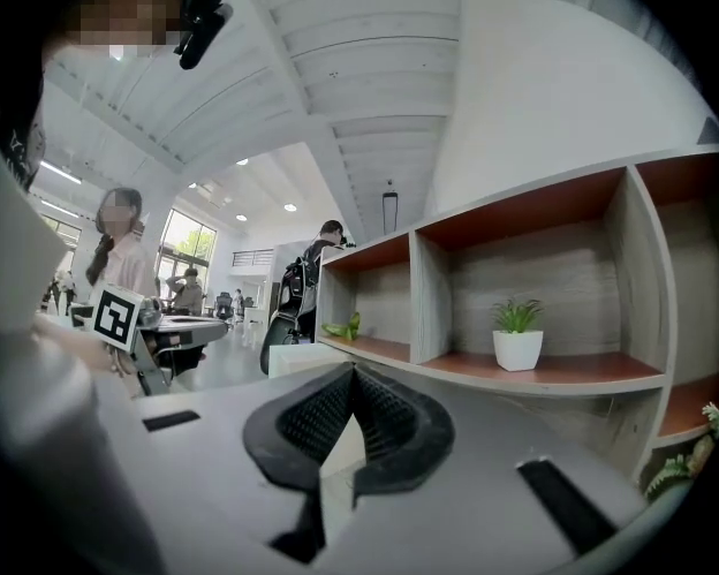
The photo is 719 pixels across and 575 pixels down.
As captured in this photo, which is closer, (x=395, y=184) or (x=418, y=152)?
(x=418, y=152)

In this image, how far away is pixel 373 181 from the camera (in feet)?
7.109

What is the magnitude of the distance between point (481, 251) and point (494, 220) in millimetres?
97

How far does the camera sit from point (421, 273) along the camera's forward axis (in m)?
0.257

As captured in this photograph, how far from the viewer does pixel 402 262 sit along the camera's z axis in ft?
1.427

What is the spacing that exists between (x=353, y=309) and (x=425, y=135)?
6.497ft

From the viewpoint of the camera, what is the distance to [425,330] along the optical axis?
25.3 cm

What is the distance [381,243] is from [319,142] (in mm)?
1738

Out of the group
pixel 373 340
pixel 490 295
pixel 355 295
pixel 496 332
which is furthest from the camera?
pixel 355 295

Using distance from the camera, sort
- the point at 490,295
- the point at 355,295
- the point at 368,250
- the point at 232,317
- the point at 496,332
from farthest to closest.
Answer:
the point at 232,317
the point at 355,295
the point at 368,250
the point at 490,295
the point at 496,332

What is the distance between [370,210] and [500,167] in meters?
2.415

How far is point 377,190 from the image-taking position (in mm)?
2352

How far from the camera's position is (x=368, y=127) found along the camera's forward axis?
1359mm

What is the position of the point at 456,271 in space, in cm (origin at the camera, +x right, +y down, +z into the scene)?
(19.9, -3.2, 32.8)

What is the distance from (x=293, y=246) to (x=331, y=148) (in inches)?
102.23

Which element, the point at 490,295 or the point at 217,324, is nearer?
the point at 217,324

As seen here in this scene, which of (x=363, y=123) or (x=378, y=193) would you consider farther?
(x=378, y=193)

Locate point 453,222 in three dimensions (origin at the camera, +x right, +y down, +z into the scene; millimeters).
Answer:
(139, -94, 229)

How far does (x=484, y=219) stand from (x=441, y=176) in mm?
1878

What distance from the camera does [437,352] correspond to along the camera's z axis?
272 mm

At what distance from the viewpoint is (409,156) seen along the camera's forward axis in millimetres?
1685

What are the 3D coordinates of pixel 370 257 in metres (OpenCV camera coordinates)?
(0.027, -0.073, 0.417)

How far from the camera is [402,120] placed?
124.6 centimetres
